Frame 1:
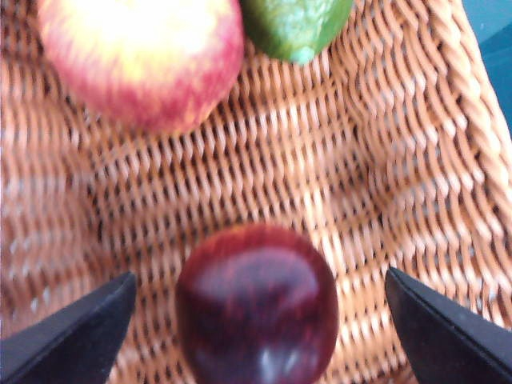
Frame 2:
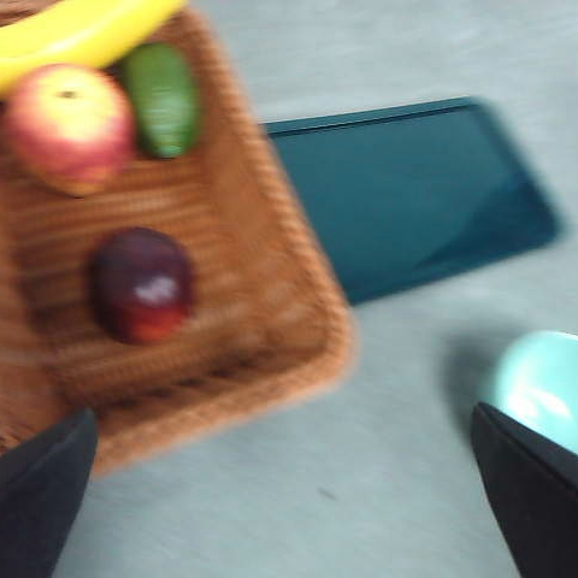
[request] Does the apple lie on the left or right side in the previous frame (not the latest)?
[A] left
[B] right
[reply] [A] left
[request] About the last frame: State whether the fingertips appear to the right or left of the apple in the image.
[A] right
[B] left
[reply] [A] right
